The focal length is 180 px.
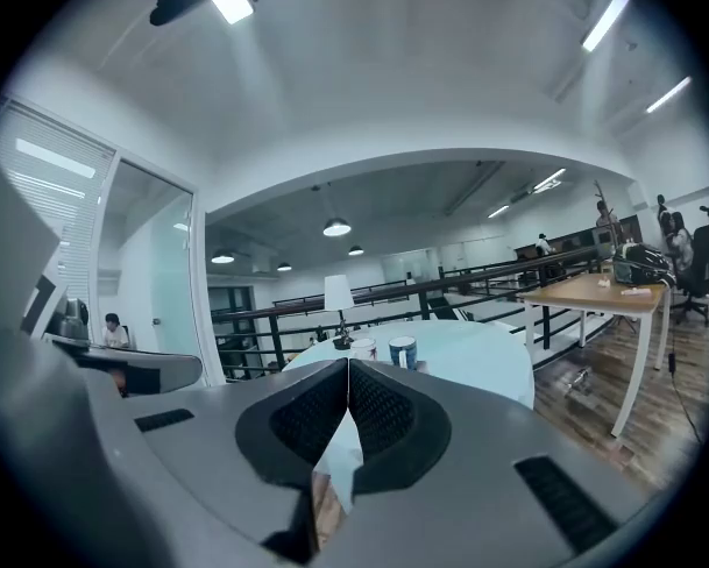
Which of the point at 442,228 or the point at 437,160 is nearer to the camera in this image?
the point at 437,160

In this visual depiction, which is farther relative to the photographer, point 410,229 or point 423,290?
point 410,229

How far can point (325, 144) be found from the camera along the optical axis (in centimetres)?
139.1

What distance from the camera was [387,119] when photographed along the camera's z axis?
52.16 inches

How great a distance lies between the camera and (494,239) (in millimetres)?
4953

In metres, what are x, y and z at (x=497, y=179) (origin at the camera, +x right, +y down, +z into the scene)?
(3.939, -2.805, 3.594)

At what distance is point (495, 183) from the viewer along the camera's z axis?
3.776m

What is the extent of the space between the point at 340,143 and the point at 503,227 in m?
6.384

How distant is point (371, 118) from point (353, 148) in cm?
45.9

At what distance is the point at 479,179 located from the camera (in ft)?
12.235

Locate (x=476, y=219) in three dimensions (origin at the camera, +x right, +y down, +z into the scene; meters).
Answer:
(4.119, -2.135, 5.035)

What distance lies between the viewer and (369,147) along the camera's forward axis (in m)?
1.332

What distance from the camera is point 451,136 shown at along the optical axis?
1.234 m

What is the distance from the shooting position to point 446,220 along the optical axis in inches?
202.69

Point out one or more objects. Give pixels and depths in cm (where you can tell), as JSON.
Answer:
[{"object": "wooden desk", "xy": [583, 290]}, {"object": "white cup", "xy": [362, 350], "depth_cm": 48.5}]

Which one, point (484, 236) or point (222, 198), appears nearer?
point (222, 198)

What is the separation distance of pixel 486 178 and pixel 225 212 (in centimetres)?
557.8

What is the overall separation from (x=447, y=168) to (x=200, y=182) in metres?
4.618
